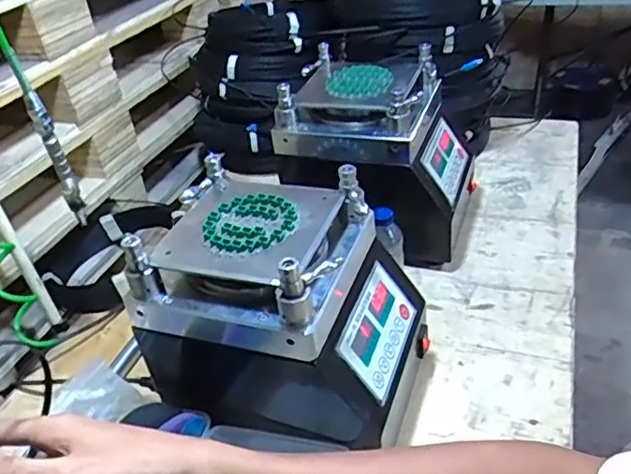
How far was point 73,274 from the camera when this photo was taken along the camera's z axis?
1.136 m

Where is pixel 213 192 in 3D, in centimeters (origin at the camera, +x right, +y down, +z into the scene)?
(-12.6, -5.5, 74.0)

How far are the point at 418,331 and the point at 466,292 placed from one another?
0.602ft

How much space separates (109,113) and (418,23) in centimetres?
60.6

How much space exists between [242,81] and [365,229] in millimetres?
632

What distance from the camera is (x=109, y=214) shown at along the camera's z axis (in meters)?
1.184

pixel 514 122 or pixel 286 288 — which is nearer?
pixel 286 288

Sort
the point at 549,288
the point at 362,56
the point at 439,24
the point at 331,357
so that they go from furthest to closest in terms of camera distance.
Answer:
the point at 362,56, the point at 439,24, the point at 549,288, the point at 331,357

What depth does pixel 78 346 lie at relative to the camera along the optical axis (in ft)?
2.945

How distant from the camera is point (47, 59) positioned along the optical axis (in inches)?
39.53

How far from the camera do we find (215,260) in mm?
608

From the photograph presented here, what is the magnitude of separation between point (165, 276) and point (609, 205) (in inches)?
88.90

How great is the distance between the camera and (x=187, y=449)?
14.99 inches

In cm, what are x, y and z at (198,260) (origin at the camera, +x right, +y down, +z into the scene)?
(-11.9, 2.4, 61.3)

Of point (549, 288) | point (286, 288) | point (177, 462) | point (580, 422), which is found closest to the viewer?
point (177, 462)

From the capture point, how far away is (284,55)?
3.925ft

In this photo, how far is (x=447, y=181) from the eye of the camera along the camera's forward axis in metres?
0.959

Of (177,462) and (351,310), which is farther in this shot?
(351,310)

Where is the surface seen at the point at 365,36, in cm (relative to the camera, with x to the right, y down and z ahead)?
(9.3, -37.2, 110.8)

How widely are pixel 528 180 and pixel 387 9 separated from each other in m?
0.430

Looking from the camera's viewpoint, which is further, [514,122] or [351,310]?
[514,122]

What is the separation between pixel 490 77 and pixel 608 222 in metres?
1.415

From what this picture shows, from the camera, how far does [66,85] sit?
1.043 m
